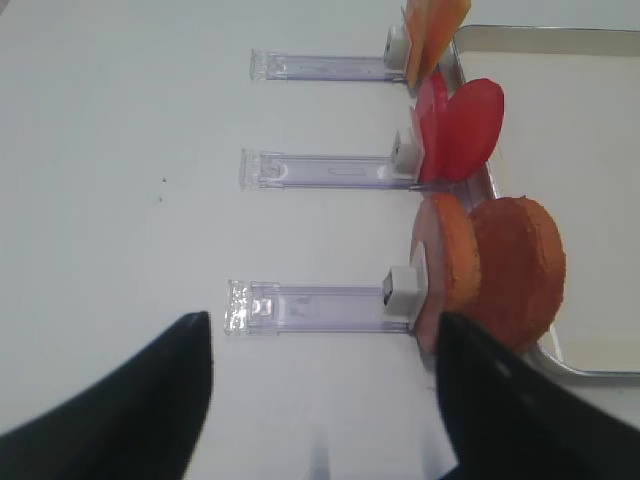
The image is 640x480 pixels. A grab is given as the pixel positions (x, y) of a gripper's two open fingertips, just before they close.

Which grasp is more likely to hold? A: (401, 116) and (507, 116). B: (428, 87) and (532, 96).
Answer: A

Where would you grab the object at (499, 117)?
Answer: [[405, 111], [510, 140]]

